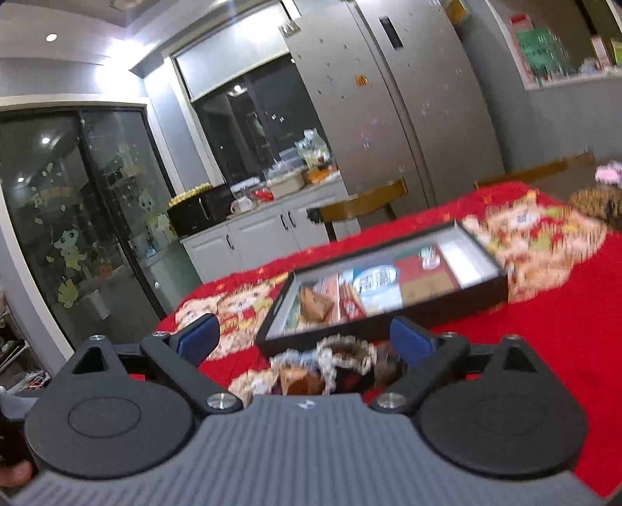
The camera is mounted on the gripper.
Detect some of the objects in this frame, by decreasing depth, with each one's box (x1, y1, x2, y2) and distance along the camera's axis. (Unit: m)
white cabinet: [182, 225, 246, 283], 2.201 m
white mug: [230, 196, 253, 214], 2.149 m
black microwave: [168, 184, 234, 239], 2.104 m
white cabinet: [229, 205, 300, 269], 2.089 m
clear plastic bag: [295, 128, 330, 170], 2.054 m
white cabinet: [280, 180, 360, 250], 2.022 m
plastic storage container: [269, 172, 306, 199], 2.014 m
gray refrigerator: [281, 0, 504, 216], 1.300 m
wooden chair: [307, 178, 408, 242], 1.224 m
black shallow box: [255, 221, 508, 357], 0.465 m

